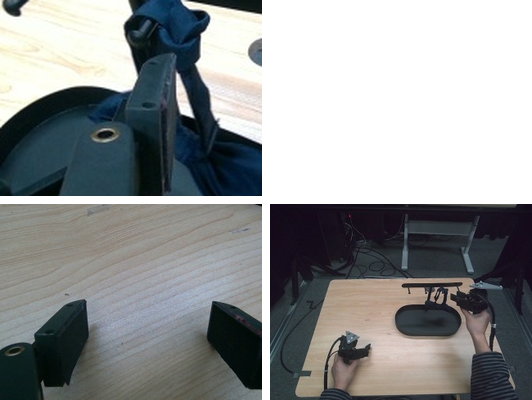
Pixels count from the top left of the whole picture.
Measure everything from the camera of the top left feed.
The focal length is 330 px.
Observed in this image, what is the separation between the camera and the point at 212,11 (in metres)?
0.407

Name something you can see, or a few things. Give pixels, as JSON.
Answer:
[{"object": "dark blue cloth bow tie", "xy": [209, 140]}]

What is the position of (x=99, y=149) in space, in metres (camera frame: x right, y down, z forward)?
(-0.006, 0.010, 0.069)

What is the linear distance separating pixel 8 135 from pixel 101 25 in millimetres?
185

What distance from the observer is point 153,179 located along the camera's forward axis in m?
0.079

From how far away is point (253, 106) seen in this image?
0.305 meters

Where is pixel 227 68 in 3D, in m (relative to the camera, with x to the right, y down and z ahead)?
(0.103, -0.032, 0.343)

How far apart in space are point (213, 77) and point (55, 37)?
0.224 m

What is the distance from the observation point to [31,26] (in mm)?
486

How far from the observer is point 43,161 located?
33.1cm

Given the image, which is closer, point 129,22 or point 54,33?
point 129,22

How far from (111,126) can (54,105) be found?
28.4cm

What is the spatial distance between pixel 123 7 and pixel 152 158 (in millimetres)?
411

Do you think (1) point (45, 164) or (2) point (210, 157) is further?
(1) point (45, 164)

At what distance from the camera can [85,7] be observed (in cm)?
48.6

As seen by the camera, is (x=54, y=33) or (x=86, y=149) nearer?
(x=86, y=149)

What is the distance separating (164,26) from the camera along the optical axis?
0.377 feet

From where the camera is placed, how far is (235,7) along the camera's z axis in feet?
0.461
